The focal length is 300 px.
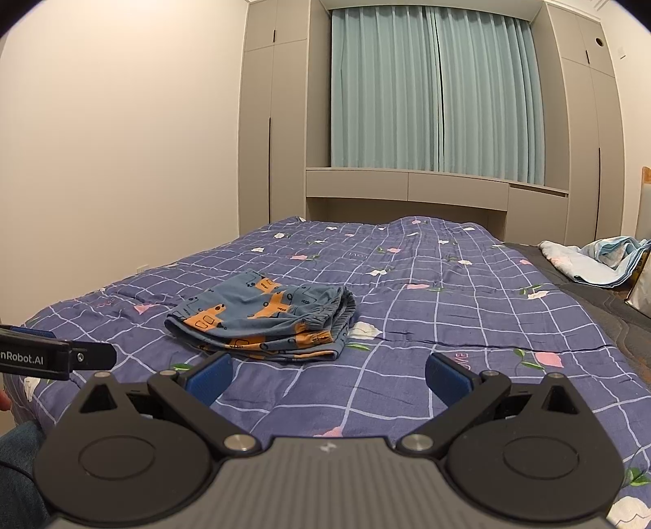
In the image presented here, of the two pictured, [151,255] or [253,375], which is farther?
[151,255]

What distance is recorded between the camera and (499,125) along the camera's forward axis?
72.78 inches

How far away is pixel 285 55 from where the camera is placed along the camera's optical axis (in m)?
1.730

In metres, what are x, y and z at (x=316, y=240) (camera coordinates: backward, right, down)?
(-1.030, -0.045, -0.145)

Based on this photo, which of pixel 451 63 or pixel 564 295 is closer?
pixel 564 295

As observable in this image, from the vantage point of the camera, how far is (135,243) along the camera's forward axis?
1.331m

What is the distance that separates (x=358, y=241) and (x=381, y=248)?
127 mm

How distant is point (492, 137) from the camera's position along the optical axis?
1.896m

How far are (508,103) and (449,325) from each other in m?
2.377

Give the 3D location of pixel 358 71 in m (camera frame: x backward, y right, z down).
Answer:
(-2.037, 0.239, -1.747)

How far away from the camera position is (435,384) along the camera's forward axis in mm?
118

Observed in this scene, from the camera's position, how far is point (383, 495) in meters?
0.042

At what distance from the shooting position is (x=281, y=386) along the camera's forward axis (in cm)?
27.8

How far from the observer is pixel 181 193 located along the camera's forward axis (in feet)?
5.233

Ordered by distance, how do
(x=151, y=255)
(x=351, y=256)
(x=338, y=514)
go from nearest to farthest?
(x=338, y=514) → (x=351, y=256) → (x=151, y=255)

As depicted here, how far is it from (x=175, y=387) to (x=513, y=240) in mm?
2064

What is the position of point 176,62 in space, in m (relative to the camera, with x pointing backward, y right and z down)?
(-1.268, -0.915, -1.318)

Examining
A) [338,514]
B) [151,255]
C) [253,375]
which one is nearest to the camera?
[338,514]

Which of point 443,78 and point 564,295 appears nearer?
point 564,295

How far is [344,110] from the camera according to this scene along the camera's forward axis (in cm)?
217.8

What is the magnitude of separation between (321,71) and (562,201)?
2.010 meters

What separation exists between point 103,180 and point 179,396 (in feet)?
5.015

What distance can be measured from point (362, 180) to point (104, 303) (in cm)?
171.9
